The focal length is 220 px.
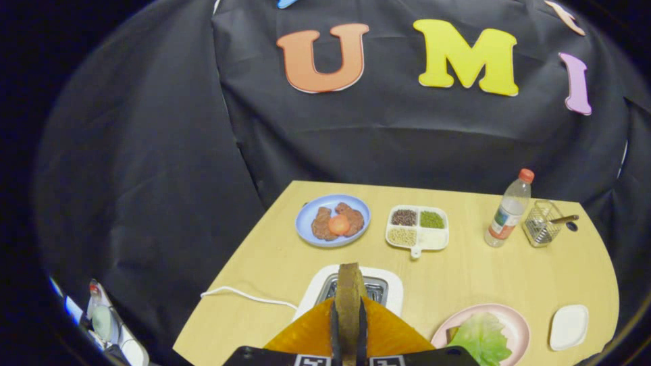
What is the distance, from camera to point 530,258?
320 millimetres

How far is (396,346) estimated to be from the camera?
0.066m

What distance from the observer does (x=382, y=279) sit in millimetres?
236

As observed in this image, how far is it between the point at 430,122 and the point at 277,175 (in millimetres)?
629

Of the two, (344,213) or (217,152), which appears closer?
(344,213)

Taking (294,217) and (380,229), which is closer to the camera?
(380,229)

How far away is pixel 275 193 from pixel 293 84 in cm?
53.0

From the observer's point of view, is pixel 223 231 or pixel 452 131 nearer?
pixel 452 131

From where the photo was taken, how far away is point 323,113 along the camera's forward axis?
2.444ft

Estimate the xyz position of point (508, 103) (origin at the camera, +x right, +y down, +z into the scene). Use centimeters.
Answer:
(60.9, -34.6, 49.8)

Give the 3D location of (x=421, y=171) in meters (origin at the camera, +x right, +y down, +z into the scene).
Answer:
(0.353, -0.056, 0.756)

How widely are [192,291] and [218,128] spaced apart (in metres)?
0.761

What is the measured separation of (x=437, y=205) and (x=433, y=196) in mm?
48

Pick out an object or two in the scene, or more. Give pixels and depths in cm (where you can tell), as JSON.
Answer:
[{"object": "wire basket", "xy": [541, 223]}, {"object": "pink plate", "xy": [517, 323], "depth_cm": 18.5}, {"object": "water bottle", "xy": [510, 209]}, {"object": "wooden table", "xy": [258, 279], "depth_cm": 44.3}, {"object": "white toaster", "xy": [385, 287], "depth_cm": 22.7}]

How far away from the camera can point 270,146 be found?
0.836 metres

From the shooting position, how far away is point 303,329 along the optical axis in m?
0.089

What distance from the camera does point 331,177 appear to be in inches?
34.37

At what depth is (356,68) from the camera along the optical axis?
24.73 inches
